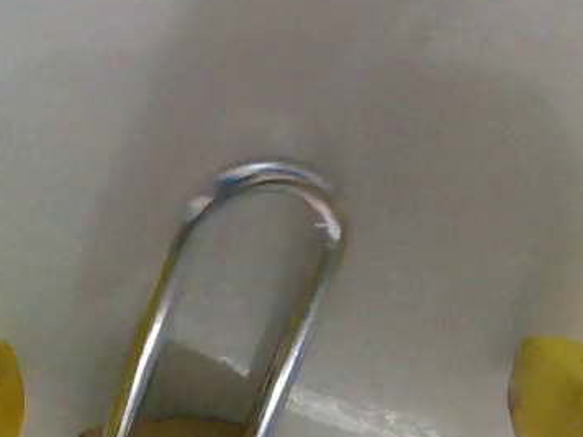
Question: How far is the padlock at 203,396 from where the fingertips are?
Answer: About 0.012 m.

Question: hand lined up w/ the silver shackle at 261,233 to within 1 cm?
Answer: no

